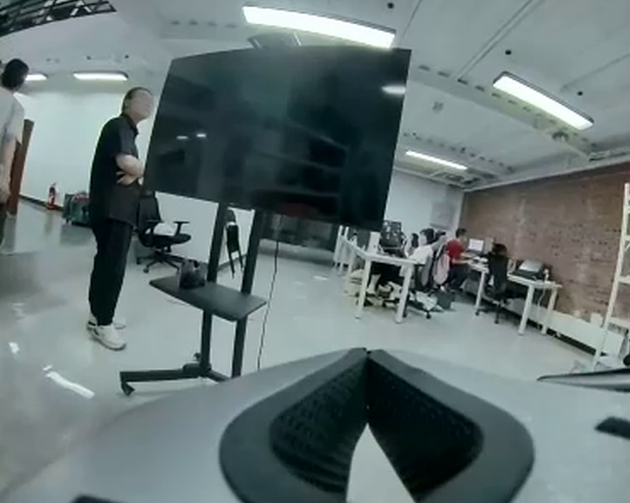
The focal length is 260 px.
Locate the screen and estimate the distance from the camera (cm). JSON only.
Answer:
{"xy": [275, 135], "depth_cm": 94.7}

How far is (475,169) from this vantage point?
440.8 centimetres

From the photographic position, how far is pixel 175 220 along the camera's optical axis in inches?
137.90

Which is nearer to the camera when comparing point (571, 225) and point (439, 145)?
point (571, 225)

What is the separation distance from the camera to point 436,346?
227.0 cm

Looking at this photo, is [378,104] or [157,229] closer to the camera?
[378,104]

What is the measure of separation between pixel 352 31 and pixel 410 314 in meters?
3.195

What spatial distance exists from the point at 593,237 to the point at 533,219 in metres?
1.237

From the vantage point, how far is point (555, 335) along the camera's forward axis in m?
2.672

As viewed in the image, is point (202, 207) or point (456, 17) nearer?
point (456, 17)

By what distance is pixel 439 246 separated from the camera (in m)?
3.087

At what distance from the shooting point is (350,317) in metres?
2.857

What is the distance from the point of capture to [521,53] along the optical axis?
1.425 metres

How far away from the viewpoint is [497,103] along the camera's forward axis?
220.4 centimetres

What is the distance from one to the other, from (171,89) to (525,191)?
5187mm

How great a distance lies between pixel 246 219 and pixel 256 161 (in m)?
3.831

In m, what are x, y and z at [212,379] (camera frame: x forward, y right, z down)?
(1.297, -0.551, 0.672)

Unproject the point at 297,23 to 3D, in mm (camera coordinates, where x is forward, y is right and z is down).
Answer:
(1521, -199, -1685)
